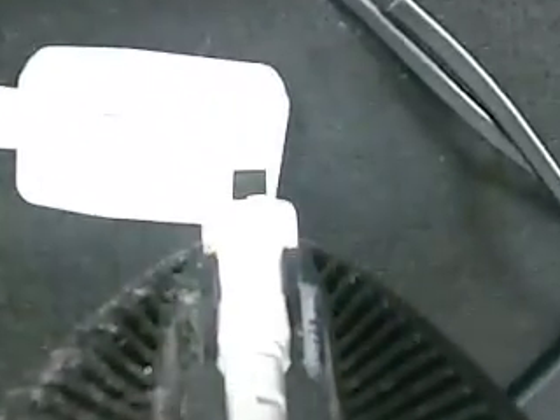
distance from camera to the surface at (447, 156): 178 mm
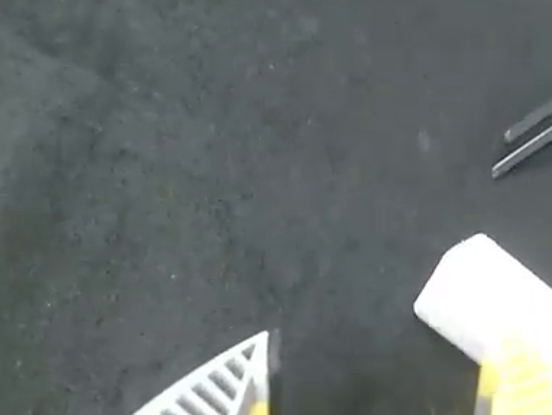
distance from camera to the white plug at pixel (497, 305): 204 mm
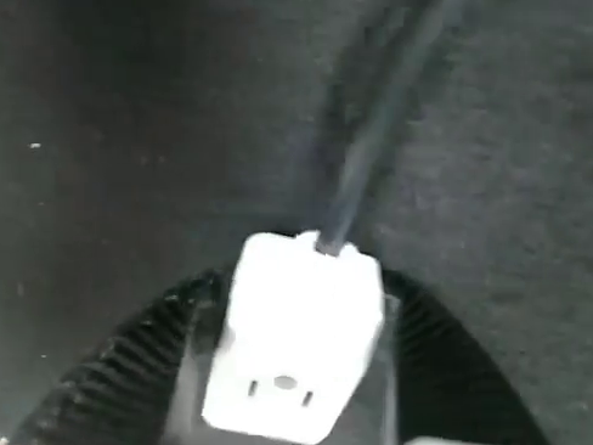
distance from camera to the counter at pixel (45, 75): 96 mm
